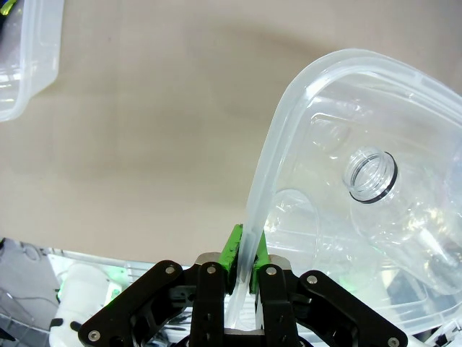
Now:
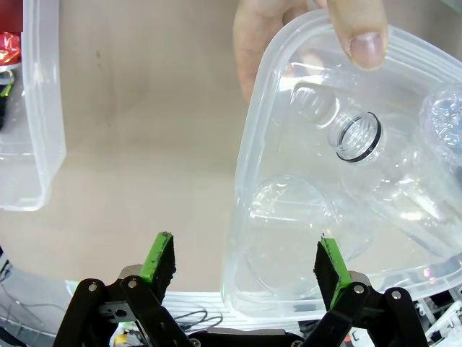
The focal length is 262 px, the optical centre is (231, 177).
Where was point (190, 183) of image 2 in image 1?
[198, 111]
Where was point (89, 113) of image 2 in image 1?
[89, 26]
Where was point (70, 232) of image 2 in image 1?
[51, 179]
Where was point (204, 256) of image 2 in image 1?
[208, 213]
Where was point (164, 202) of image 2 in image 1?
[164, 136]
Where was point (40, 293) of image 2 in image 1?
[31, 286]
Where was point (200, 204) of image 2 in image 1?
[207, 139]
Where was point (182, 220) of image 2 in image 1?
[185, 160]
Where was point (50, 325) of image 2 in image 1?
[41, 320]
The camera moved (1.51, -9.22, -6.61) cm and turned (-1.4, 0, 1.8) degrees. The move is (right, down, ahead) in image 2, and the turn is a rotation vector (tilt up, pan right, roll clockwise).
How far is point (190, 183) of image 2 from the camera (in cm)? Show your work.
Match in image 1: (198, 111)
Lens distortion: small
With the camera's turn undone = (198, 111) rotated by (1.4, 0, -1.8) degrees = (196, 105)
Parallax in y = 105 - 183 = -78 px
Pixels from centre = 105 - 177 = -72 px
Depth = (focal length * move down - pixels from centre * move ahead) / parallax = (262 * (-9.22) - (-72) * (-6.61)) / (-78) = (-2415.64 - 475.92) / (-78) = -2891.56 / (-78) = 37.1 cm
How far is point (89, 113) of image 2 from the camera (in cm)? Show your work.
Match in image 1: (89, 26)
Lens distortion: too large to triangulate
Depth by eye ~ 30.0 cm
